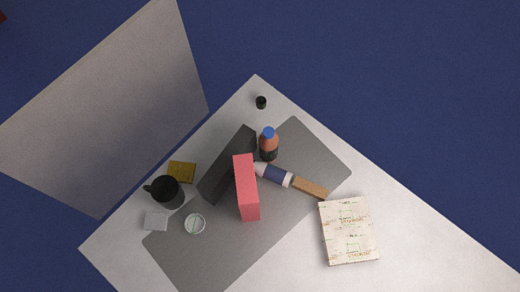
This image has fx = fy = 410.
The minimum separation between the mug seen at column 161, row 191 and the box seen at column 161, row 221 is 1.2 cm.
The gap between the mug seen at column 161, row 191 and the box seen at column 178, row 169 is 0.9 cm.
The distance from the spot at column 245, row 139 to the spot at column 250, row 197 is 19.7 cm.
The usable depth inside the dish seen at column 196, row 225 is 1.5 cm.
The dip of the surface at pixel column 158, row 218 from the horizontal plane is 0 degrees.
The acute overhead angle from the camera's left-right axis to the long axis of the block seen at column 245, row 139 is 56 degrees.
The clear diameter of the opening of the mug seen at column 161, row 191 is 7.3 cm.
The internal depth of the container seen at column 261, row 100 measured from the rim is 2.6 cm.
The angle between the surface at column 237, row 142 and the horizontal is 0 degrees.
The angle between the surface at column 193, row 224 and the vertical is 90 degrees.
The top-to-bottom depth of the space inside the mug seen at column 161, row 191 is 9.1 cm.
